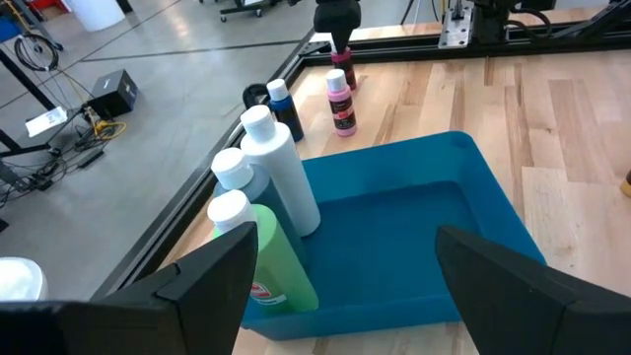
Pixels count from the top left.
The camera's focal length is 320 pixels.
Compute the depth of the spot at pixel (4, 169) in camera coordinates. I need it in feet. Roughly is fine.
8

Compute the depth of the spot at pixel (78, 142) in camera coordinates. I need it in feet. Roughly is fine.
9

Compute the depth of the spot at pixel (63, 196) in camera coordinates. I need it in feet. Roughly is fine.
7

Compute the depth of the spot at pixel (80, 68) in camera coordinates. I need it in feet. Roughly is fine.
14

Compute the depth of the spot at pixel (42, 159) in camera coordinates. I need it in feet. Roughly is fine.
9

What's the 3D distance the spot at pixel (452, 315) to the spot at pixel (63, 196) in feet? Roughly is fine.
9

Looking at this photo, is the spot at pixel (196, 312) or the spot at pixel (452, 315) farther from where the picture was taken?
spot at pixel (452, 315)

